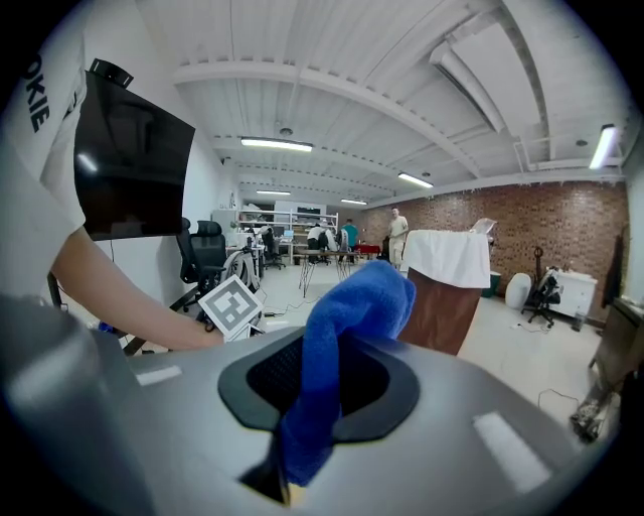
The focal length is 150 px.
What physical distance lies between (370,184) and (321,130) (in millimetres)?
2863

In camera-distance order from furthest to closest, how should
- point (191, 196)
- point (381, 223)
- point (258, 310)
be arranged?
point (381, 223), point (191, 196), point (258, 310)

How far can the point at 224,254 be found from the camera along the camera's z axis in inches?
64.88

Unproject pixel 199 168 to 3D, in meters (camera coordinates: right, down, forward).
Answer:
(-2.194, -1.494, 2.035)

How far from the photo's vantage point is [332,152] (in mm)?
3031

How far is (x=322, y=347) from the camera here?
0.077m

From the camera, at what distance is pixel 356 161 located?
3.251m

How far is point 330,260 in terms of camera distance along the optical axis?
4.927 m

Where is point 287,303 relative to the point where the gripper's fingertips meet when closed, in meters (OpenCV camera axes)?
(-0.519, 0.678, 1.993)

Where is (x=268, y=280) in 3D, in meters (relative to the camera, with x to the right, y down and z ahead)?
(-1.173, 0.579, 3.070)

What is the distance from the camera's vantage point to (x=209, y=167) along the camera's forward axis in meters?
2.416

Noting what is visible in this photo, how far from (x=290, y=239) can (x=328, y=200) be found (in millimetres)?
1811

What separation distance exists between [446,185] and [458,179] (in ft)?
1.314

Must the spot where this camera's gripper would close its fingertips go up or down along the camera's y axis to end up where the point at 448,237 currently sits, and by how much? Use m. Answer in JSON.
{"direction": "up", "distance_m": 0.126}

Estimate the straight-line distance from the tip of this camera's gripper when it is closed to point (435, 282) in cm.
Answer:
78.1

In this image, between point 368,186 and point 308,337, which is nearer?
point 308,337

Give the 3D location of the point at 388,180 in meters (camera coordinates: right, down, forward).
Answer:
(2.001, -2.220, 4.196)

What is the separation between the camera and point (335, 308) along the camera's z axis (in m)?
0.084

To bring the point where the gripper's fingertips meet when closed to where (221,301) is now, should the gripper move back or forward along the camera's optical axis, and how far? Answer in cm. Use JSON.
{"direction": "forward", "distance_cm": 6.6}

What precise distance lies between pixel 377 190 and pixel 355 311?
17.972ft

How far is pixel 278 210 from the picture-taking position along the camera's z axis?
4571mm

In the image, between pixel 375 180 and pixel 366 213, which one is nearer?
pixel 375 180

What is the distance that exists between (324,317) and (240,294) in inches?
6.21

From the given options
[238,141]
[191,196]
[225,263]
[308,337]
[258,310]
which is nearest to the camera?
[308,337]

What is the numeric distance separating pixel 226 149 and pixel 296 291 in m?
3.426

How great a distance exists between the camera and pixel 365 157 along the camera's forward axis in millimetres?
3179

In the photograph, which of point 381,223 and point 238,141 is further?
point 381,223
